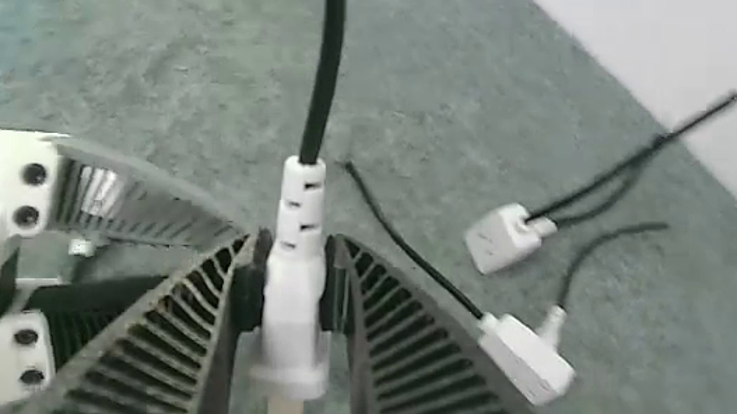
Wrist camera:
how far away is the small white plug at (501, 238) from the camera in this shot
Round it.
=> It's 15 inches away.
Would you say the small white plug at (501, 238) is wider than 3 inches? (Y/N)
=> N
